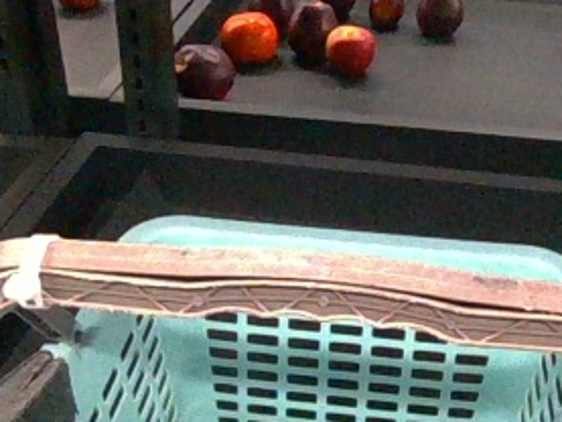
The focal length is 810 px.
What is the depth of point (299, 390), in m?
0.556
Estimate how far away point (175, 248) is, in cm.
30.7
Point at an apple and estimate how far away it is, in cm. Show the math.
Position in the image: (352, 45)
Edges: (327, 45), (375, 56)
Span in the image = √((375 - 327)² + (56 - 45)²) = 49 px
True span ≈ 7.3 cm
Depth = focal length · true span / span in the image = 810 · 7.3 / 49 = 120.7 cm
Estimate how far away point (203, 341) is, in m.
0.540
